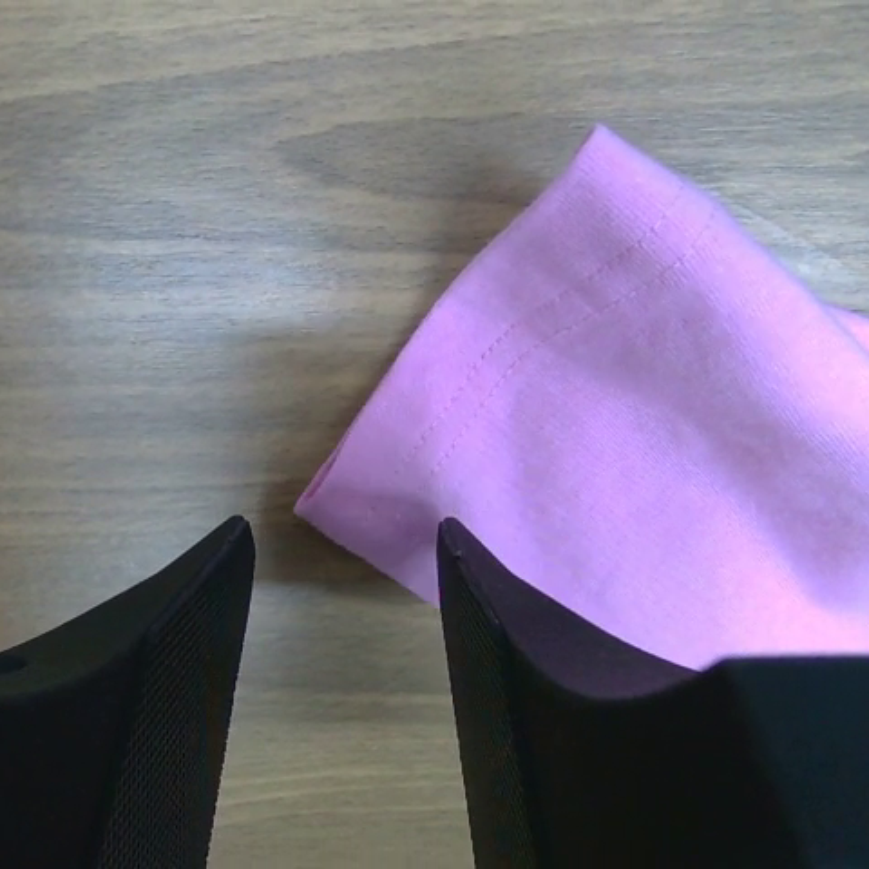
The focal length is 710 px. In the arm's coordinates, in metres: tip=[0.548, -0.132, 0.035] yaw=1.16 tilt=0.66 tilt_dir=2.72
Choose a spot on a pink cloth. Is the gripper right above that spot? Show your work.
Pink cloth: pixel (694, 448)
Going straight down, the gripper lands at: (341, 521)
Offset right in the image ≈ 0.074 m
Offset up in the image ≈ 0.017 m
Image right, in the arm's axes = (cos(yaw), sin(yaw)) = (cos(1.16), sin(1.16)) = (0.399, 0.917)
Image up, in the arm's axes = (-sin(yaw), cos(yaw)) = (-0.917, 0.399)
Move = offset right × image right + offset up × image up = 0.074 × (0.399, 0.917) + 0.017 × (-0.917, 0.399) = (0.014, 0.075) m
Target = tip + move = (0.548, -0.132) + (0.014, 0.075) = (0.562, -0.057) m
Length of the move = √(0.014² + 0.075²) = 0.076 m
Lined up (within 0.02 m)? 0.076 ≥ 0.02, so no
